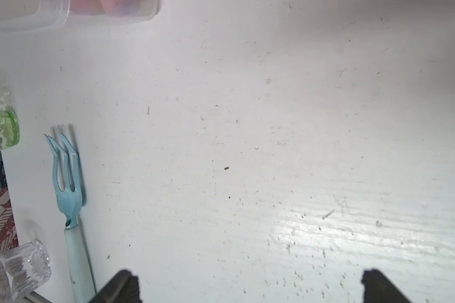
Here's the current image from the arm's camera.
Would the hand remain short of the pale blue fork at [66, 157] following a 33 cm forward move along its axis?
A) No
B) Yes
A

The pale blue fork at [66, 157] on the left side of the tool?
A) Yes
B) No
A

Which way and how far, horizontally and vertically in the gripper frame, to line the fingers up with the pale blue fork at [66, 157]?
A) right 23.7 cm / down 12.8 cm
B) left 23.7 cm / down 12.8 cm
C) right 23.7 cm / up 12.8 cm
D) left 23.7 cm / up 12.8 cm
B

